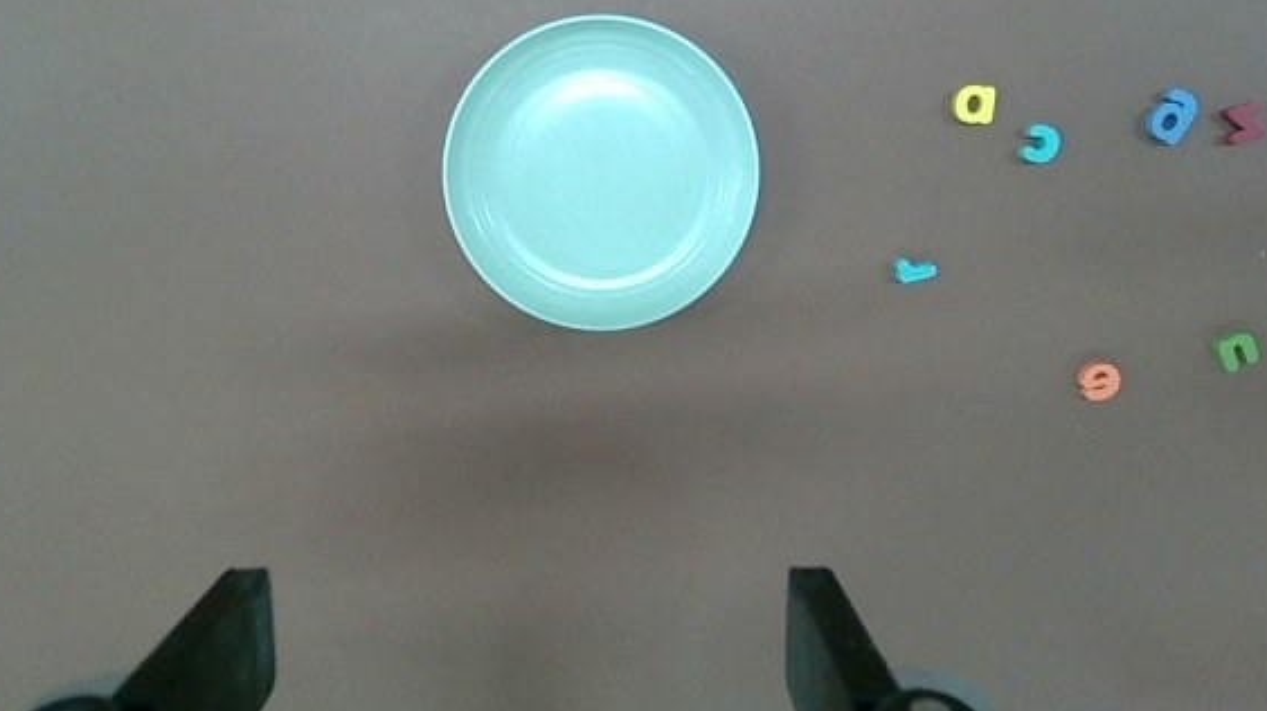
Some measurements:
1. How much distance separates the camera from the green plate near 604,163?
Roughly 562 millimetres.
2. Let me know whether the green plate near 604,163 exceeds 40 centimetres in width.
no
